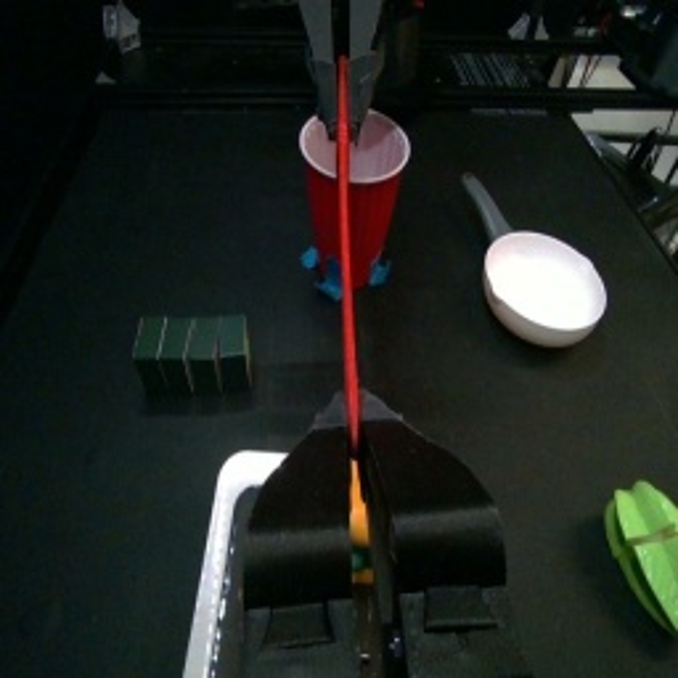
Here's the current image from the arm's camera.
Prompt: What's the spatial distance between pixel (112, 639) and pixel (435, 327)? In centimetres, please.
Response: 32.4

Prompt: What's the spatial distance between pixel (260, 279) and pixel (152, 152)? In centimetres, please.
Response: 24.0

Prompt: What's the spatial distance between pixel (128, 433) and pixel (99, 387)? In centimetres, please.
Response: 4.8

